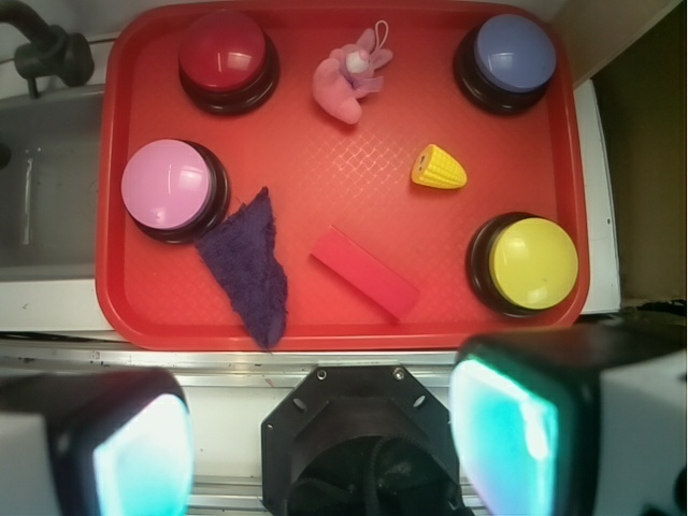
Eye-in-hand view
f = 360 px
**Question:** Is the red block near (364, 272) wider than what fits between fingers that open to 1.7 inches?
**Answer:** No

**Question:** For horizontal centring in the photo, must the yellow button near (532, 263) travel left or right?
**Answer:** Left

**Question:** Given the red block near (364, 272), is the yellow button near (532, 263) left or right of it in the image?
**Answer:** Right

